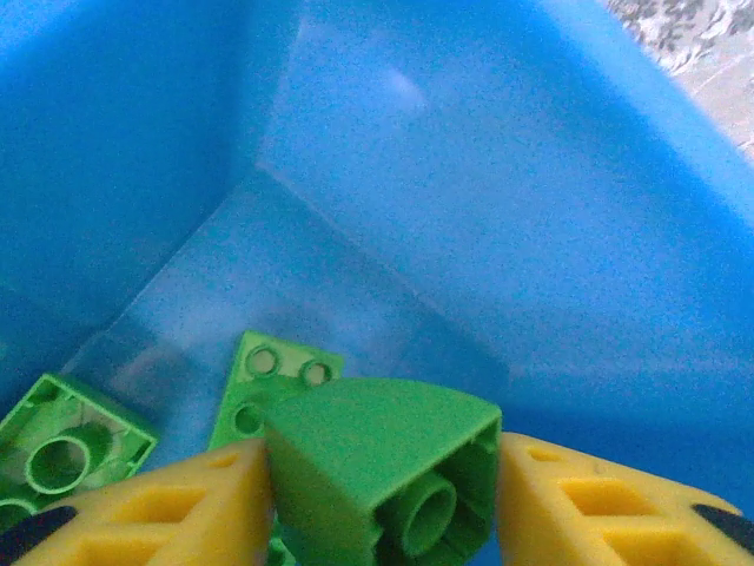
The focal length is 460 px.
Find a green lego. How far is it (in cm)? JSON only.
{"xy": [383, 465], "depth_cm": 6.8}
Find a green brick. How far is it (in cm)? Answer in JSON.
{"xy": [273, 370], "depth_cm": 13.0}
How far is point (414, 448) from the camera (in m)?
0.071
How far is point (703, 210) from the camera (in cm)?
8.0
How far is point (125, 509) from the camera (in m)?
0.066
